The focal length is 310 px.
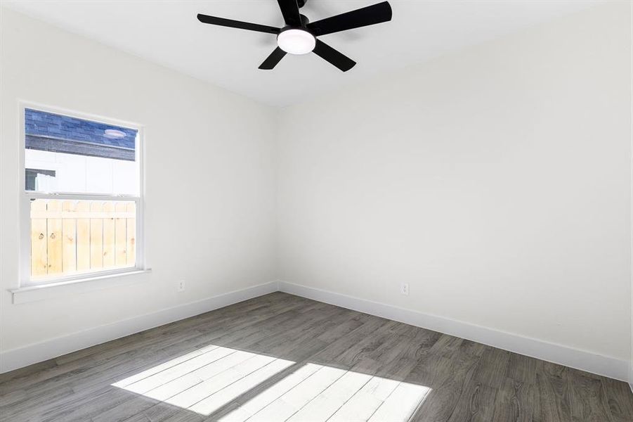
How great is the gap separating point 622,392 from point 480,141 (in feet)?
6.77

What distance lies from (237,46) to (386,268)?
270 centimetres

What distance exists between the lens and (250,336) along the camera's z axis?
115 inches

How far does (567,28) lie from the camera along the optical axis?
2381 millimetres

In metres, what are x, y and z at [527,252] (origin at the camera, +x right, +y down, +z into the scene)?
(1.76, 0.34, 2.55)

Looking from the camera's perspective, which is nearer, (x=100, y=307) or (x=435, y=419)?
(x=435, y=419)

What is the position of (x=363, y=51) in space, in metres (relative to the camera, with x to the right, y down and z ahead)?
(0.45, -1.52, 2.91)

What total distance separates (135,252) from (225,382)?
5.55ft

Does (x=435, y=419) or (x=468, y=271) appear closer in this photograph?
(x=435, y=419)

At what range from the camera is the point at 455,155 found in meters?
2.92

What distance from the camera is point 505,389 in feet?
6.82

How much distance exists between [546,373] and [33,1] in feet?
15.3

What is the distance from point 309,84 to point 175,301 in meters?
2.90

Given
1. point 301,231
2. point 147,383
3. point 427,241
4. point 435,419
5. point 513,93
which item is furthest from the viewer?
point 301,231

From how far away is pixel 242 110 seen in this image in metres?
4.04

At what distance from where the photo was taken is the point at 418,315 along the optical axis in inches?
124

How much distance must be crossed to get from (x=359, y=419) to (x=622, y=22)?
10.7 feet

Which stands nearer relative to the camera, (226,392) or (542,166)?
(226,392)

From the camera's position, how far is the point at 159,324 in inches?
124

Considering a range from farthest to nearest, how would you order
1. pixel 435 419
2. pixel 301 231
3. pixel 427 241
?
pixel 301 231 > pixel 427 241 > pixel 435 419

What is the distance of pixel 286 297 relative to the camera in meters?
4.19

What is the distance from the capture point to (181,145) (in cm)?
336

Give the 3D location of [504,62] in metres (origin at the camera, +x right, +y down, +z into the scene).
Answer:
(1.63, -1.29, 2.66)
